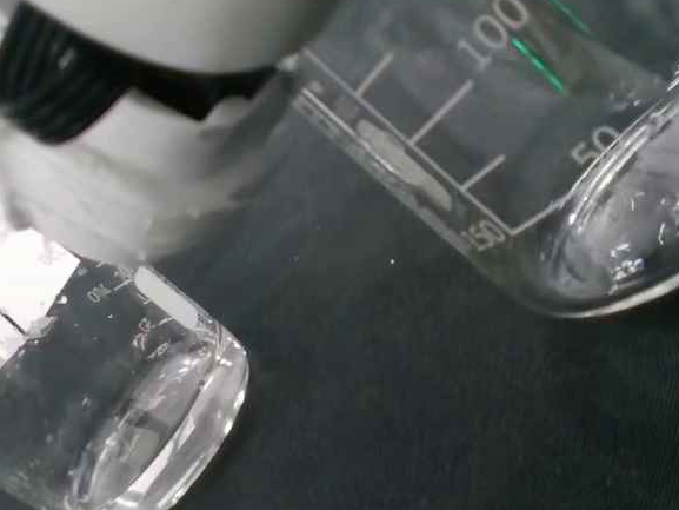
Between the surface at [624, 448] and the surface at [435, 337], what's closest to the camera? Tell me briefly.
The surface at [624, 448] is the nearer one.
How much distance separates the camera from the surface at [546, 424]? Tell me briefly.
About 115 millimetres from the camera.
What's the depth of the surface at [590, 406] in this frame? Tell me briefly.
The depth is 112 millimetres.
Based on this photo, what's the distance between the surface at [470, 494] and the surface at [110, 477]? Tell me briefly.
About 96 millimetres, straight-line.
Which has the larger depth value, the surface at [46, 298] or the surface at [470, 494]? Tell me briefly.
The surface at [46, 298] sits farther back.
